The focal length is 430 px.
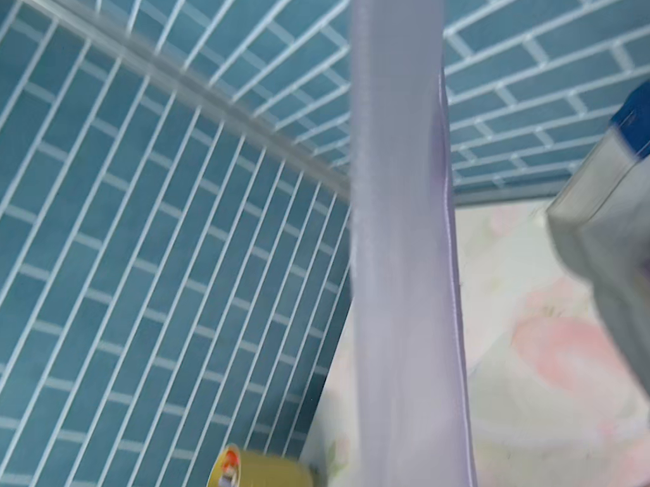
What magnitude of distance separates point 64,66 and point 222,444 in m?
0.599

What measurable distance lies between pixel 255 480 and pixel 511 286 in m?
0.451

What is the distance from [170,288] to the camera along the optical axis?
719mm

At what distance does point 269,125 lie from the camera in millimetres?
771

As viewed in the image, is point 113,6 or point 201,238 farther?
point 201,238

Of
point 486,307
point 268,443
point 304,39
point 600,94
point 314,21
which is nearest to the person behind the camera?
point 600,94

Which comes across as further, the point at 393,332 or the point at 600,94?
the point at 600,94

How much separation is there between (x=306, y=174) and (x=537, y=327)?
1.627 feet

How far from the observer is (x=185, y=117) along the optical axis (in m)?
0.725

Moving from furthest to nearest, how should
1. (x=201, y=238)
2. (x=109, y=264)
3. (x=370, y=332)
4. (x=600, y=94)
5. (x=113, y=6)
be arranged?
(x=201, y=238) > (x=109, y=264) > (x=113, y=6) > (x=600, y=94) > (x=370, y=332)

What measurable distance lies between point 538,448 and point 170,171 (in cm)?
63.4

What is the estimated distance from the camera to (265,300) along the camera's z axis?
0.797m

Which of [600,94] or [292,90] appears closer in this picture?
[600,94]

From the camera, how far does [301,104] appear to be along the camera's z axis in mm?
662

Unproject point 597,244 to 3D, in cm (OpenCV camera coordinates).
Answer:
(18.7, 0.1, 27.1)

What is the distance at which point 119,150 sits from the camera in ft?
2.236

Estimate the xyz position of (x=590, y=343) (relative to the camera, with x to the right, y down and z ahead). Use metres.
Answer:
(0.290, 0.102, 0.430)

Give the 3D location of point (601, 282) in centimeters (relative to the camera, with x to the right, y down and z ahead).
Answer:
(16.6, 2.2, 23.6)

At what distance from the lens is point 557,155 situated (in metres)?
0.521

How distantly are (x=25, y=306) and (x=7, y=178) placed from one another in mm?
160

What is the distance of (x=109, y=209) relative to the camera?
0.675 m

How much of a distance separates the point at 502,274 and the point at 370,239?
0.536 metres

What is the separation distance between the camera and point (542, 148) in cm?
51.8
